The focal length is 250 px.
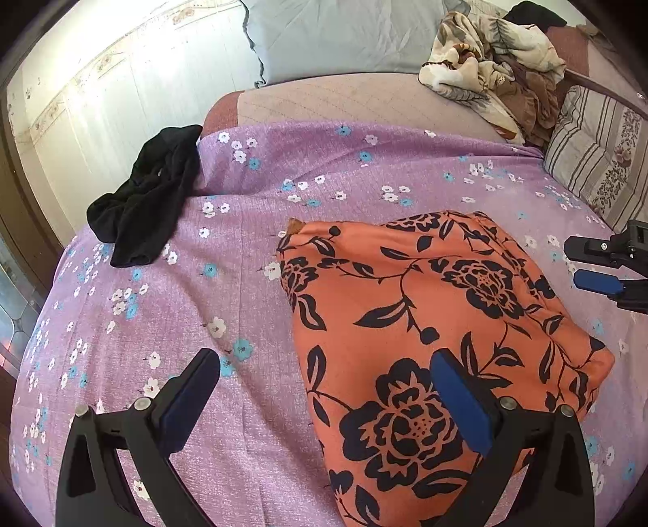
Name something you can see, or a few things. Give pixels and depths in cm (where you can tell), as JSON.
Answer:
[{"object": "white wall", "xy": [101, 101]}, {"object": "crumpled beige floral blanket", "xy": [493, 68]}, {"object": "grey pillow", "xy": [344, 36]}, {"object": "crumpled black garment", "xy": [149, 199], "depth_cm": 35.4}, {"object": "striped cushion", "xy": [599, 158]}, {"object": "purple flowered bedsheet", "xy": [242, 226], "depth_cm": 34.0}]

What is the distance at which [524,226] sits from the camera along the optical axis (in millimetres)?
277

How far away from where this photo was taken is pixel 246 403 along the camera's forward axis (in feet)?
0.565

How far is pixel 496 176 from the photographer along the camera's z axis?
38.2 centimetres

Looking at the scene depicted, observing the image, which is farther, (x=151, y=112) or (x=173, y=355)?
(x=151, y=112)

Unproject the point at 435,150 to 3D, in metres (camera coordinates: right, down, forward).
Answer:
(0.217, -0.247, 0.398)

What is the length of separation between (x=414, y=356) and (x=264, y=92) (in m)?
0.542

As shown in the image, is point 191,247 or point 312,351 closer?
point 312,351

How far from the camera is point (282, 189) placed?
0.392 metres

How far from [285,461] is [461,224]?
255mm

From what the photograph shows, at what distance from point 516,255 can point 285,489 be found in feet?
0.912

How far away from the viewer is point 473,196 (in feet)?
1.125

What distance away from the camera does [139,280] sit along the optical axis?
303mm

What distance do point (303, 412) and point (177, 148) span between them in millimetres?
518

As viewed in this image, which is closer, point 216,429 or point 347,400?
point 347,400

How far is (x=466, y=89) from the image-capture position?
0.352m

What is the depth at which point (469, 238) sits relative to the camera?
0.678ft

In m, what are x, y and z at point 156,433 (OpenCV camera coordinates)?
(-0.051, 0.047, 0.052)
